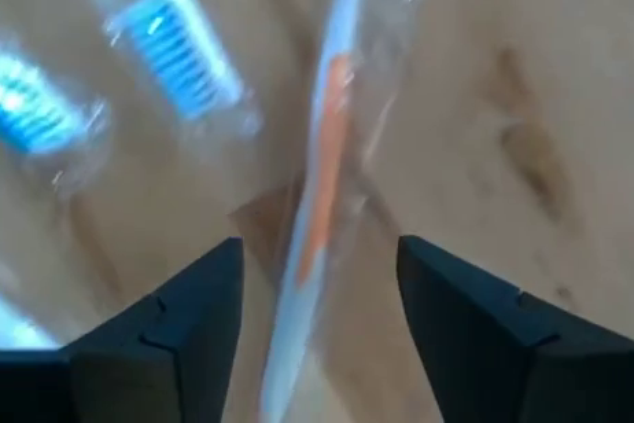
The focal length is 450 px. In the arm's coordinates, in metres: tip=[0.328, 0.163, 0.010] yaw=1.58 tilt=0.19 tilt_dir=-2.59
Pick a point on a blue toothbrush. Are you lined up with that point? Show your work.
Blue toothbrush: at (7, 94)
Spot straight below the gripper: (329, 230)
Gap right in the picture ≈ -0.080 m
Gap up in the picture ≈ 0.038 m
Picture right, in the arm's axes = (cos(yaw), sin(yaw)) = (cos(1.58), sin(1.58)) = (-0.009, 1.000)
Picture up, in the arm's axes = (-sin(yaw), cos(yaw)) = (-1.000, -0.009)
Move = gap right * picture right + gap up * picture up = -0.080 * (-0.009, 1.000) + 0.038 * (-1.000, -0.009) = (-0.037, -0.080) m
Target = tip + move = (0.328, 0.163) + (-0.037, -0.080) = (0.291, 0.083) m
Distance to move = sqrt((-0.037)^2 + (-0.080)^2) = 0.088 m
Lined up (within 0.02 m)? 0.088 >= 0.02, so no
